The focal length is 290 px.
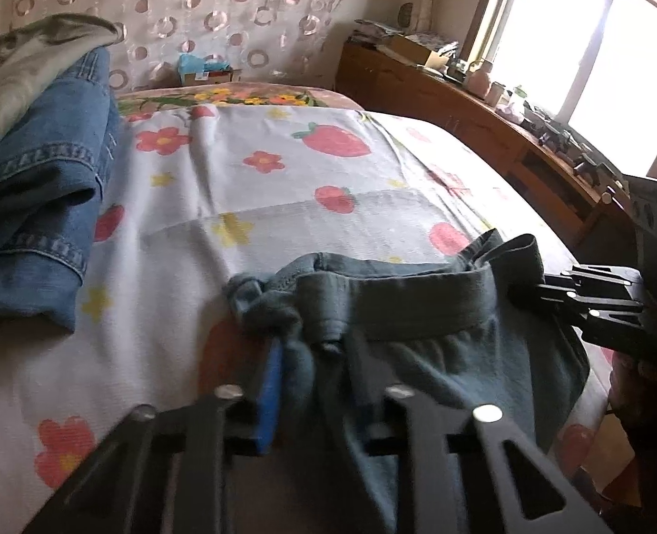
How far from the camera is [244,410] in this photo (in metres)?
0.072

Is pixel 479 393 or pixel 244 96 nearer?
pixel 479 393

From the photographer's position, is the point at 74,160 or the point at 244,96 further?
the point at 244,96

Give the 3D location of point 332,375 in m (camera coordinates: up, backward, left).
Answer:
(-0.043, -0.110, -0.002)

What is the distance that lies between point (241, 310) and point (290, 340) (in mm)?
33

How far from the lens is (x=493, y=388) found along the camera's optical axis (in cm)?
13.0

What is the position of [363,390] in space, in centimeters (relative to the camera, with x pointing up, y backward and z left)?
(-3.6, -7.9, -1.0)

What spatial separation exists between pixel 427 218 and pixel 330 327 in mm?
160

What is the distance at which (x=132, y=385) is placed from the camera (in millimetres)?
97

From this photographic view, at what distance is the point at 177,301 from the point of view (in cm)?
12.9

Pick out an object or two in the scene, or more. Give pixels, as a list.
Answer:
- olive garment [9, 88]

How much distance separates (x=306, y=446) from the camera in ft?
0.334

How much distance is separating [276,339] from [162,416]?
5.2 centimetres

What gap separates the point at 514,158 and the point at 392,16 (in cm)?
158.6

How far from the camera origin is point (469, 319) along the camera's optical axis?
0.139m

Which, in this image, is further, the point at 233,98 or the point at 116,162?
the point at 233,98

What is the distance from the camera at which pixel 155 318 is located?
12.0cm

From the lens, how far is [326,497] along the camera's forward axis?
0.090 m
